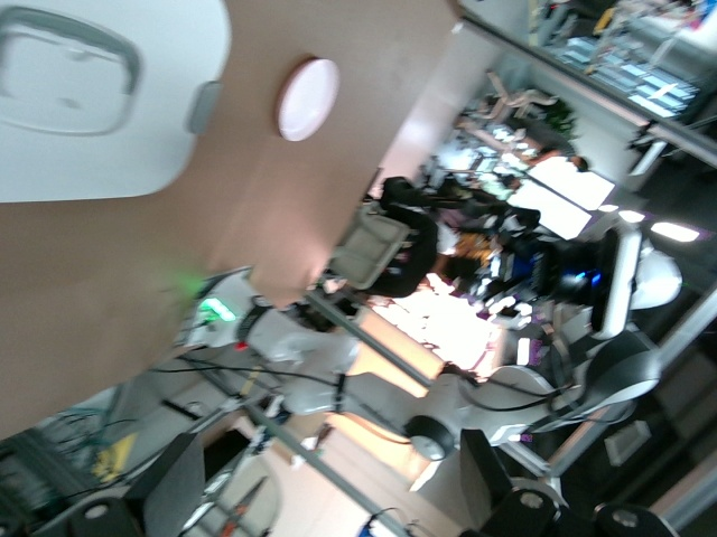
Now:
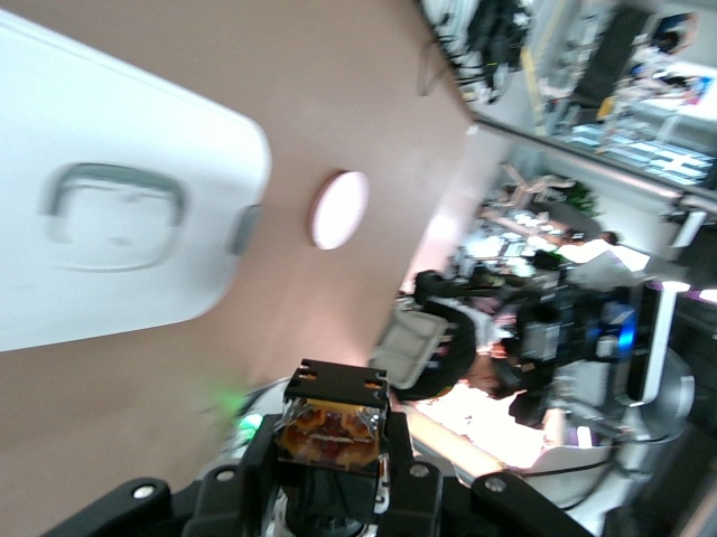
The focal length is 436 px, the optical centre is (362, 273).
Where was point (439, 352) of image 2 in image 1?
[400, 259]
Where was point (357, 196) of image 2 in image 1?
[328, 87]
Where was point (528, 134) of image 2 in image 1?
[515, 41]
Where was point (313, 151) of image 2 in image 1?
[282, 30]
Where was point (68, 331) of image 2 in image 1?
[18, 192]
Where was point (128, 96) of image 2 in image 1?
out of view
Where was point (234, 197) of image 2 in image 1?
[192, 70]
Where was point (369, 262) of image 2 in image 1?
[335, 159]
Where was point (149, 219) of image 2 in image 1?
[100, 83]
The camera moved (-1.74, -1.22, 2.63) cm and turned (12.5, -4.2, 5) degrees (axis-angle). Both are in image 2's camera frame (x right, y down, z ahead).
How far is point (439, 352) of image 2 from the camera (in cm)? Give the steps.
In image 1: (400, 259)
Lens distortion: small
Corrected for the turn = (400, 259) rotated by (-12.5, 4.2, -5) degrees = (436, 350)
Disparity in x = 436 − 439 = -3 px, too small to triangulate
Estimated depth ≈ 207.3 cm
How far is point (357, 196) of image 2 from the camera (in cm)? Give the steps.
In image 1: (328, 87)
Lens distortion: small
Corrected for the turn = (328, 87) rotated by (-12.5, 4.2, -5) degrees = (350, 194)
Disparity in x = 350 − 357 = -7 px, too small to triangulate
Estimated depth ≈ 98.0 cm
